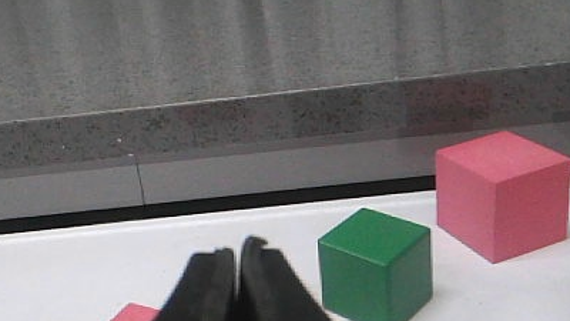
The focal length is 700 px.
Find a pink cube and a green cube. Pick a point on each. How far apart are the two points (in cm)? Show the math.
Pink cube: at (500, 183), depth: about 44.2 cm
Green cube: at (374, 254), depth: about 40.0 cm
Offset in the image plane: about 9.6 cm
Depth offset = 44.2 - 40.0 = 4.2 cm
Straight-line distance = sqrt(offset in the image plane^2 + depth offset^2) = sqrt(9.6^2 + 4.2^2) = 10.5 cm
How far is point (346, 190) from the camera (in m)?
0.577
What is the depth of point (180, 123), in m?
0.541
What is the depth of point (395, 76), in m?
0.530
